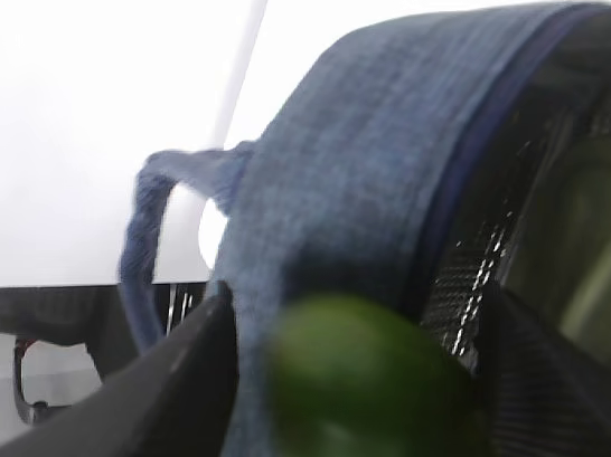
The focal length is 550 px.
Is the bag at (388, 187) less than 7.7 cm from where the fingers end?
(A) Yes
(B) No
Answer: (A) Yes
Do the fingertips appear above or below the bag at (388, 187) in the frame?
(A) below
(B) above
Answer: (A) below
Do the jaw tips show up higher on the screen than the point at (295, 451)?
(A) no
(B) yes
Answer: (B) yes
